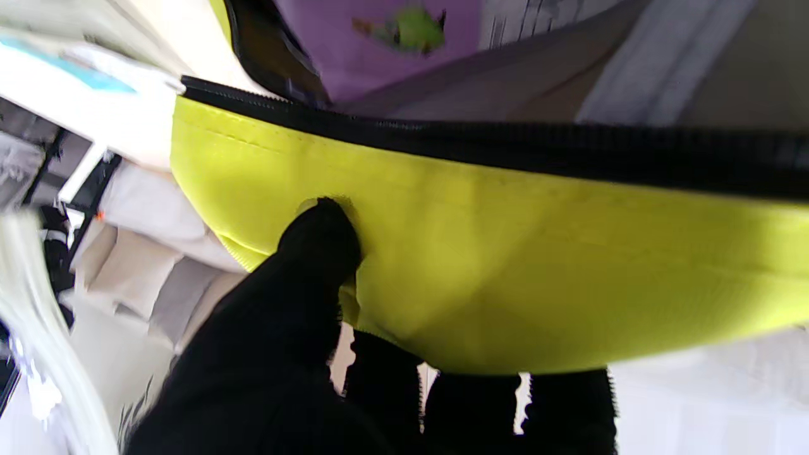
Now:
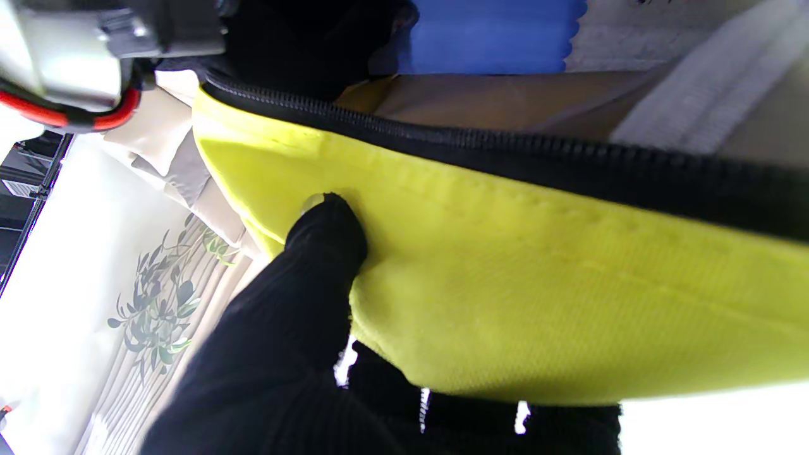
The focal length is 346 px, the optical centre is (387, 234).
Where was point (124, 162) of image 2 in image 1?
[107, 311]
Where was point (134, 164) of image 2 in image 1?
[117, 312]
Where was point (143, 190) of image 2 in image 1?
[127, 337]
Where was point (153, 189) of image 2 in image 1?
[137, 336]
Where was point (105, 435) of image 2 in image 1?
out of view
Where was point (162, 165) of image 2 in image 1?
[146, 308]
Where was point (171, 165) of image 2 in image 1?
[155, 305]
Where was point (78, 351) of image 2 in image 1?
out of view
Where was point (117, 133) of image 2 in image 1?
[98, 282]
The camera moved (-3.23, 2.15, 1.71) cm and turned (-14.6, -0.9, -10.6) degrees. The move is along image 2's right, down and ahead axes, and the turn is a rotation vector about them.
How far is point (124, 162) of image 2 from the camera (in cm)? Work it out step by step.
Match in image 1: (107, 311)
Lens distortion: small
Corrected for the turn = (107, 311) rotated by (14.6, 0.9, 10.6) degrees = (116, 171)
Shift in y = 171 - 162 = 9 px, too small to triangulate
Depth by eye ~ 82.0 cm
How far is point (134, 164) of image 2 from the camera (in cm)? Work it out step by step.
Match in image 1: (117, 312)
Lens distortion: small
Corrected for the turn = (117, 312) rotated by (14.6, 0.9, 10.6) degrees = (126, 173)
Shift in y = 173 - 164 = 9 px, too small to triangulate
Depth by eye ~ 82.1 cm
